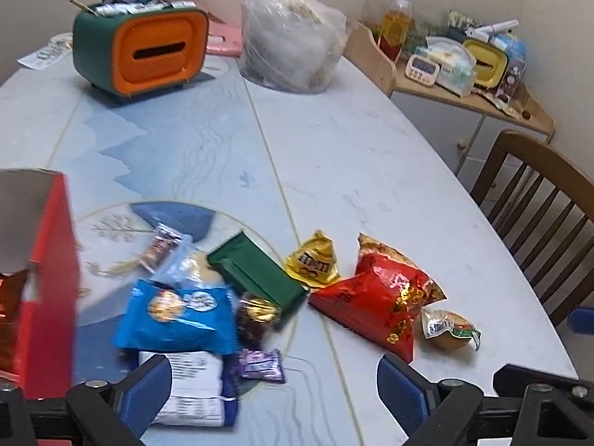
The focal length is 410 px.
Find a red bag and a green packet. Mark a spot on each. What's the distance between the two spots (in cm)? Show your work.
Red bag: at (374, 303), depth ≈ 32.7 cm
Green packet: at (255, 276), depth ≈ 35.4 cm
Gap in the image plane ≈ 10.1 cm
Depth gap = 35.4 - 32.7 = 2.7 cm
Total distance = √(gap in the image plane² + depth gap²) = √(10.1² + 2.7²) = 10.5 cm
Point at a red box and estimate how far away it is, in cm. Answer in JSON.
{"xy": [53, 282], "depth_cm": 24.1}
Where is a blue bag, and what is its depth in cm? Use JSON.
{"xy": [176, 314], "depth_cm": 29.4}
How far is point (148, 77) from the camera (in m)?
0.572
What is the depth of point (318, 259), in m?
0.373
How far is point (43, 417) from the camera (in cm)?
7.7
